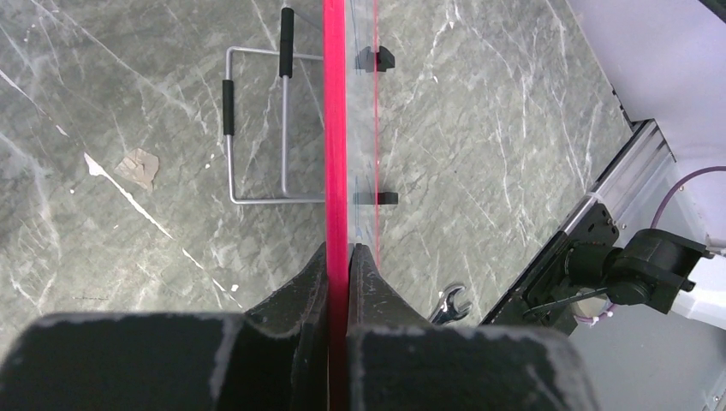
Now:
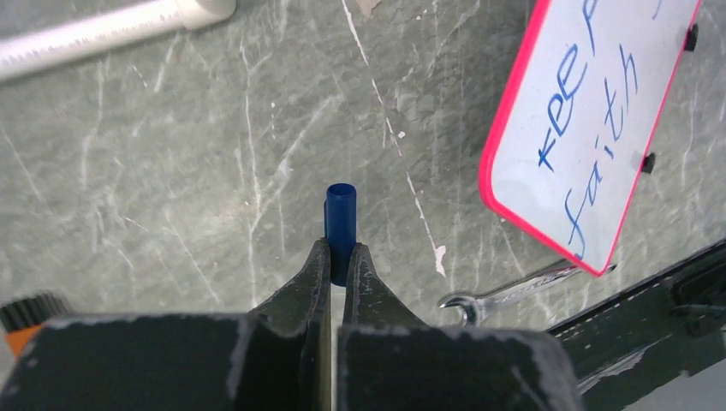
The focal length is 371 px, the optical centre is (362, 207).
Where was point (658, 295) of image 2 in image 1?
[514, 307]
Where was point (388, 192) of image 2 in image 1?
hidden
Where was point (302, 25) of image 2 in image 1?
[79, 229]
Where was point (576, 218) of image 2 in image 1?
hidden
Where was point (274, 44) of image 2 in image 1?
[54, 264]
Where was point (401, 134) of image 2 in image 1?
[235, 287]
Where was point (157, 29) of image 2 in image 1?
out of view
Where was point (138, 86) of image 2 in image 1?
out of view
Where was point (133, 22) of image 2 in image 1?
out of view
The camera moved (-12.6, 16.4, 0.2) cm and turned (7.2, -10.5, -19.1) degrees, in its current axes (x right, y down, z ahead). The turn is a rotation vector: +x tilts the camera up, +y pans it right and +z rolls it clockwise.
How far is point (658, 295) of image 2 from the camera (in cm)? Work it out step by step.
Match in image 1: (514, 307)
Lens distortion: small
With the camera's turn undone = (514, 307) rotated by (-7.2, 10.5, 19.1) degrees = (553, 435)
Disparity in y = 435 - 295 = 140 px
Pixels from centre = 435 - 207 = 228 px
Depth = (focal length · move down - pixels from centre · move ahead) / disparity = (371 · 16.4 - 228 · 0.2) / 140 = (6084.4 - 45.6) / 140 = 6038.8 / 140 = 43.1 cm
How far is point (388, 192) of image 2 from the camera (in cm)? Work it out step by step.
Match in image 1: hidden, so can't triangulate
Depth by eye ≈ 36.9 cm
